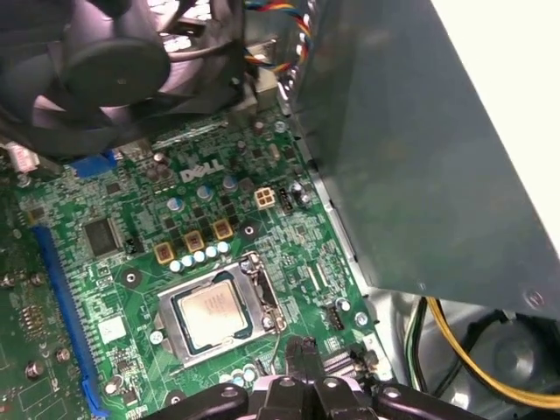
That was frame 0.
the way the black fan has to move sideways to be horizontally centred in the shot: right.
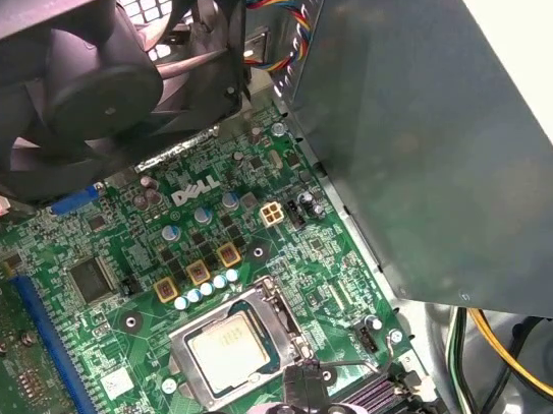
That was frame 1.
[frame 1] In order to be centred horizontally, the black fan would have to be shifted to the right.
